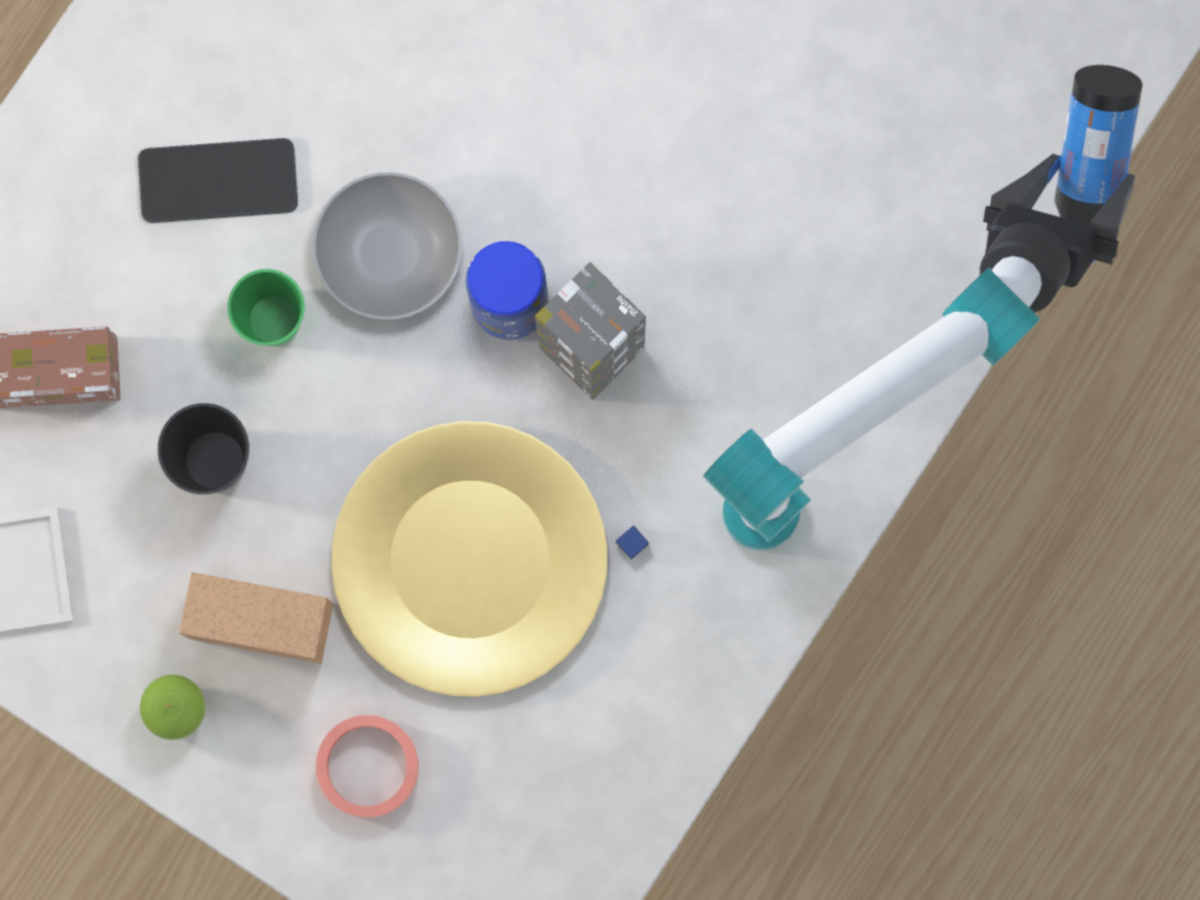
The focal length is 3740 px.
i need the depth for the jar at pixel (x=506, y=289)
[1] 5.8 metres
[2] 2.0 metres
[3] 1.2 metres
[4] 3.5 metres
4
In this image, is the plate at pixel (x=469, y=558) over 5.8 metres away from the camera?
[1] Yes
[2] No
2
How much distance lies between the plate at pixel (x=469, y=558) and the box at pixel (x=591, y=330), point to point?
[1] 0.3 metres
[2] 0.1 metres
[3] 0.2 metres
1
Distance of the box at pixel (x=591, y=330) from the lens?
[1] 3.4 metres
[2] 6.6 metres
1
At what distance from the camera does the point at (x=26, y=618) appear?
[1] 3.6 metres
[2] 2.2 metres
1
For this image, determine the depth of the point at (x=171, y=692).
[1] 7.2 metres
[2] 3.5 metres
2
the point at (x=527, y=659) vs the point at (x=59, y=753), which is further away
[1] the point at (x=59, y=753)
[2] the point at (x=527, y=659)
1
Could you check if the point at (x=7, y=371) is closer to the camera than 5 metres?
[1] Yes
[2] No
1
